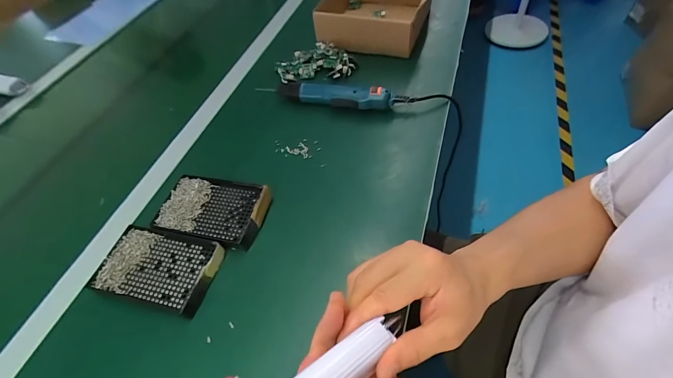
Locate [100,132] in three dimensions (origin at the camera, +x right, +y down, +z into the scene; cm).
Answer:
(-120.1, -29.0, 165.6)

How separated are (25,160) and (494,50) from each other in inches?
83.82

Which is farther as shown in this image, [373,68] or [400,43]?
[400,43]

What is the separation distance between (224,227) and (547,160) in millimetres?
1922

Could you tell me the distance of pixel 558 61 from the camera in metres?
1.708

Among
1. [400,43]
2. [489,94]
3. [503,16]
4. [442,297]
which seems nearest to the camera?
[442,297]

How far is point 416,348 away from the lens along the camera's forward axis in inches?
9.13

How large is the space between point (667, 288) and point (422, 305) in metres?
0.167

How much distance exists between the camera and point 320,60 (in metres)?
0.613

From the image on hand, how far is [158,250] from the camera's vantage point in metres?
0.410

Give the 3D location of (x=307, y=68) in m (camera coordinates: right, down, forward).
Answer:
(-0.054, -0.230, 0.611)

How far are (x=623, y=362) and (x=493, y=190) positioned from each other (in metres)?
1.579

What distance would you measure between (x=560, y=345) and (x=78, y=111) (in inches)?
77.72

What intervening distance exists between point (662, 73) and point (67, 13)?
84.87 inches

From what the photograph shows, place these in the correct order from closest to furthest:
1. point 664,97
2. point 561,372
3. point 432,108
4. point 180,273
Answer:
point 561,372 < point 180,273 < point 432,108 < point 664,97

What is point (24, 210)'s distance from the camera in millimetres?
769

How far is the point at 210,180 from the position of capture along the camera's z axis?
0.460 metres

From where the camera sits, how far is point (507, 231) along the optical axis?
349 millimetres

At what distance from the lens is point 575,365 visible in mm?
290

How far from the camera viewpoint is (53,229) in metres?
0.819

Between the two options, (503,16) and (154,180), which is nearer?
(154,180)

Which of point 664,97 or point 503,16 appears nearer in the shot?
point 664,97

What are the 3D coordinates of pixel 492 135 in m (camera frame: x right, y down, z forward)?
(0.819, -0.283, 1.650)
